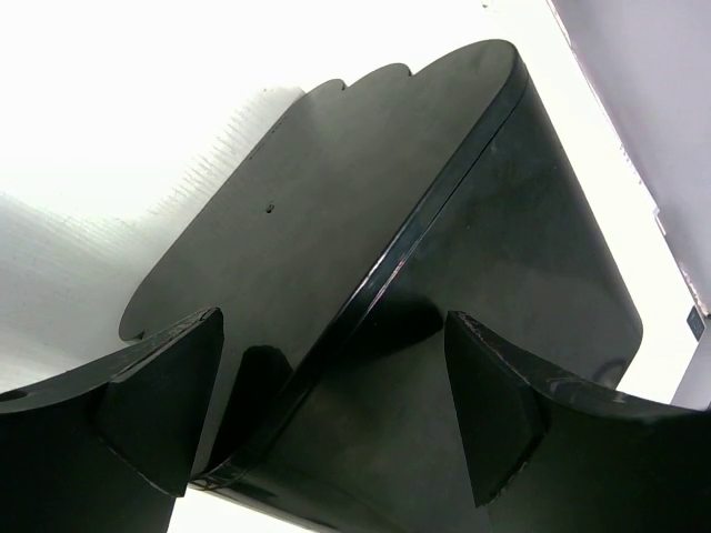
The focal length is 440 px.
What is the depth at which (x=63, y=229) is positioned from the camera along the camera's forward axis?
24.5 centimetres

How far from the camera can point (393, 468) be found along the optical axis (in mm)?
151

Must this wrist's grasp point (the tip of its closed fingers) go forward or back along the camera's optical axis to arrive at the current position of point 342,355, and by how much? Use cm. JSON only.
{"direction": "back", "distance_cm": 2.4}

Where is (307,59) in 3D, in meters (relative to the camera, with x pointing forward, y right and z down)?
(0.297, -0.027, -0.145)

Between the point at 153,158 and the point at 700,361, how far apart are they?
106.4 centimetres

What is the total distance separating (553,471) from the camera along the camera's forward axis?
69 mm

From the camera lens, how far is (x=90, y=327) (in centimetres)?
26.3

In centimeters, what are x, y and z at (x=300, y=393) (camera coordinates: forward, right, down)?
(12.1, -1.3, 3.4)

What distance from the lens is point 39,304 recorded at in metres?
0.246

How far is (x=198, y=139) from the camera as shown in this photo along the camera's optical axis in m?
0.272

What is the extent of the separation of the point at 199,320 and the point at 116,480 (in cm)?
5.5

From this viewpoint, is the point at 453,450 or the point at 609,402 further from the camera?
the point at 453,450

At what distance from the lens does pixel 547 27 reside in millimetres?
417

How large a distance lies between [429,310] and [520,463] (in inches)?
2.51

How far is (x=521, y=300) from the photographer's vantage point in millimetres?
170

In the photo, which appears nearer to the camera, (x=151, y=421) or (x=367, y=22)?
(x=151, y=421)

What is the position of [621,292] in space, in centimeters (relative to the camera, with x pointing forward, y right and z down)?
(22.4, 14.2, 1.1)

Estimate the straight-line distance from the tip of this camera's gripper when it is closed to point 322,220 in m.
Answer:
0.036

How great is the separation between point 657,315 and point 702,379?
0.943 ft

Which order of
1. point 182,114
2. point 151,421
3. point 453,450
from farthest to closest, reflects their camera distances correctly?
point 182,114
point 453,450
point 151,421

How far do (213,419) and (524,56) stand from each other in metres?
0.428

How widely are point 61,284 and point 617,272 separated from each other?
304mm

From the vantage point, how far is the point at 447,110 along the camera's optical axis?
5.83 inches

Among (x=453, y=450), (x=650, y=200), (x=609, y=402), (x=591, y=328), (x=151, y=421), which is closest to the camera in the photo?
(x=609, y=402)

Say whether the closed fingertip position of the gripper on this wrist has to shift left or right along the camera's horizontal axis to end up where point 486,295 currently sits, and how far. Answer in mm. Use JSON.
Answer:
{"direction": "right", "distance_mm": 55}

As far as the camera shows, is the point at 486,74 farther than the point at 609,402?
Yes

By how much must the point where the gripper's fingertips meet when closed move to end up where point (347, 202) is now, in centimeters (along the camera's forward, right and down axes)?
(0.4, 0.5, -4.1)
